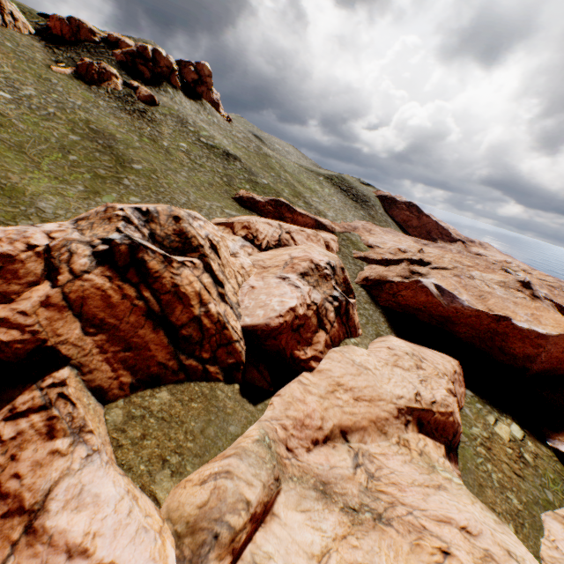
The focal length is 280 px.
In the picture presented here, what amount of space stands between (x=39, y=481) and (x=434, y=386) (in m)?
25.5

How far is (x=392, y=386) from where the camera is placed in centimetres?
2247

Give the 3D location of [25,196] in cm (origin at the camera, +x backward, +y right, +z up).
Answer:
(-2217, -2013, 676)

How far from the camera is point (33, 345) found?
1300cm

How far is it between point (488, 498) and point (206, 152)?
54388 millimetres

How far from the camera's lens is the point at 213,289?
66.0ft

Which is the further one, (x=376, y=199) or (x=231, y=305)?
(x=376, y=199)

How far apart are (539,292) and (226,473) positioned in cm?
6913

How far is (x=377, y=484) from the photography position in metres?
15.9

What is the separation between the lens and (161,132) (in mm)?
44469

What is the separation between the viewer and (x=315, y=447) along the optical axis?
17516 mm

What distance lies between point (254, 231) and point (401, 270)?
21493 mm

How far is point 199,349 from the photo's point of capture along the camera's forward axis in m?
18.0

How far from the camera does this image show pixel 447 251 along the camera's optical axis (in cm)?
6191

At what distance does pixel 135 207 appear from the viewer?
18859 millimetres

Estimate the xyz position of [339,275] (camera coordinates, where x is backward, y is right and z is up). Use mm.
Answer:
(-29078, 5952, 682)

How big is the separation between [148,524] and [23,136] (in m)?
35.3

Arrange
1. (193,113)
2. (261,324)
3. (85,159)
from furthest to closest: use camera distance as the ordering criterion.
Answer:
(193,113), (85,159), (261,324)

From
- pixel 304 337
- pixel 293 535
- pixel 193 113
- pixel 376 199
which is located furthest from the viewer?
pixel 376 199

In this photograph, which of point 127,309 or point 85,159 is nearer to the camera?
point 127,309

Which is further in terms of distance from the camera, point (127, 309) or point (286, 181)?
point (286, 181)

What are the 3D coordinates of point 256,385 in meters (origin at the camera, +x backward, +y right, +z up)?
(-19.94, -1.78, -7.32)

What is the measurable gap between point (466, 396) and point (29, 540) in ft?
117
